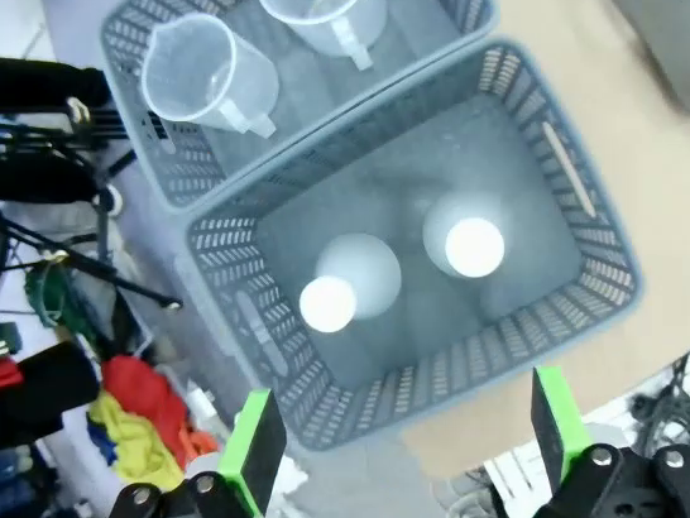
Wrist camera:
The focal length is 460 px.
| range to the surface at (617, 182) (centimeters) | 39.1 |
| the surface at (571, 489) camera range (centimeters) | 7.7 |
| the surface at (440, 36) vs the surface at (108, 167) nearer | surface at (440, 36) |
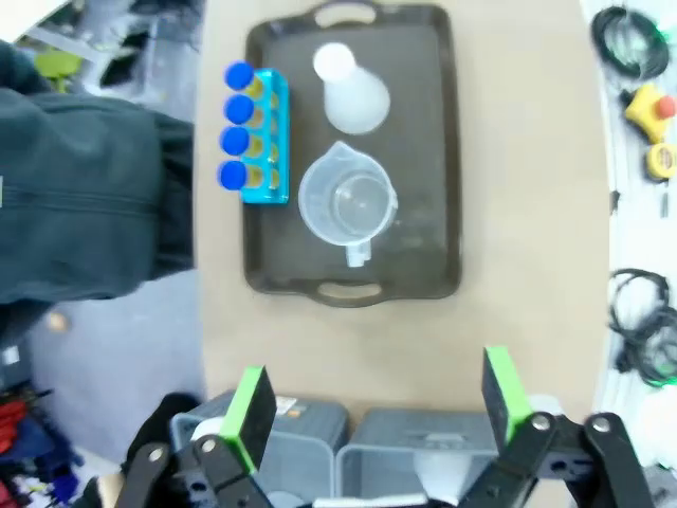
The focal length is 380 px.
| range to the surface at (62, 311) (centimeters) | 185.7 |
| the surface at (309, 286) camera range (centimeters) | 50.8 |
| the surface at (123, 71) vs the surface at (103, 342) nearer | surface at (123, 71) |
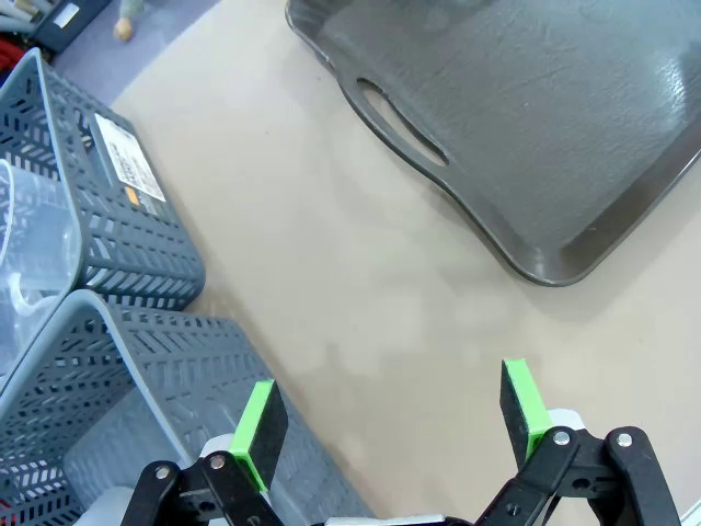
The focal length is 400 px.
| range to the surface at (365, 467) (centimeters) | 24.1 |
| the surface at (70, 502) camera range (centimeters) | 27.9 |
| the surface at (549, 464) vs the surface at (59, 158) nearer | surface at (549, 464) |
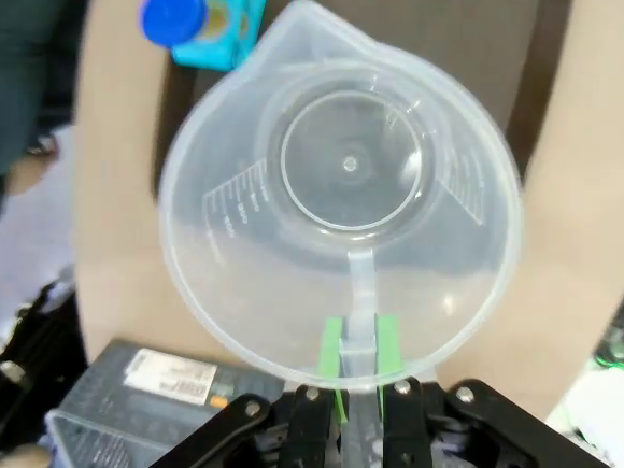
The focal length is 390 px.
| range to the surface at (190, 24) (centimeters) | 16.4 |
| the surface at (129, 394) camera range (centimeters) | 30.8 |
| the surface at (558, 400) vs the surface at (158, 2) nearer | surface at (158, 2) |
